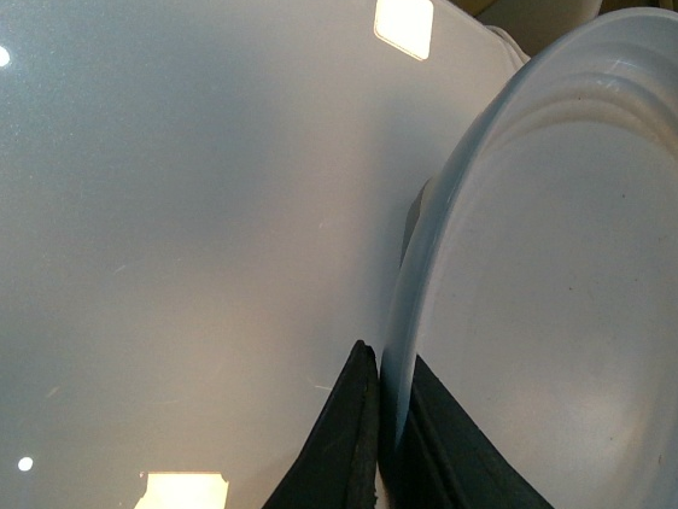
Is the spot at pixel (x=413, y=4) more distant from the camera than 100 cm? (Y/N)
N.

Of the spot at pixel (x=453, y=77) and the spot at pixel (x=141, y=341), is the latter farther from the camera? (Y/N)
N.

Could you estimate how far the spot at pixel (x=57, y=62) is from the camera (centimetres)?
34.7 cm.

